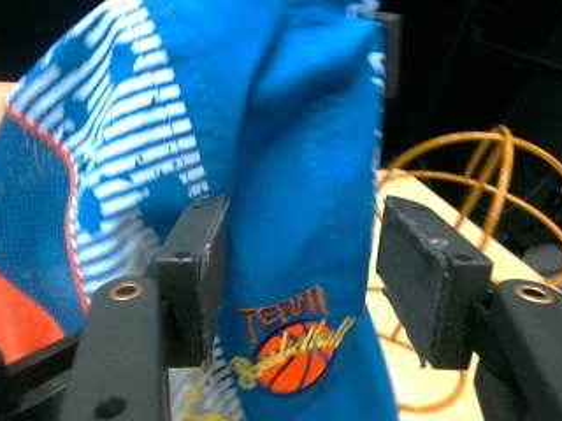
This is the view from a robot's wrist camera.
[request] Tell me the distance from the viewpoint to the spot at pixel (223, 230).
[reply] roughly 93 mm
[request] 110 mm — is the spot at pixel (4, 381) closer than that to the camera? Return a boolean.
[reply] true
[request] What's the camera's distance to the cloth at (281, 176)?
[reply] roughly 133 mm
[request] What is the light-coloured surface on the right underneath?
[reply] Part of the orange cord
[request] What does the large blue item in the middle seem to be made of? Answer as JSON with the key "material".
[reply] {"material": "fabric"}
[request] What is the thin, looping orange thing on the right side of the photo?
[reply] A cable or cord
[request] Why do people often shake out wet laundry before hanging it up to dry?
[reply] Shaking it out loosens creases and helps it dry with fewer wrinkles.
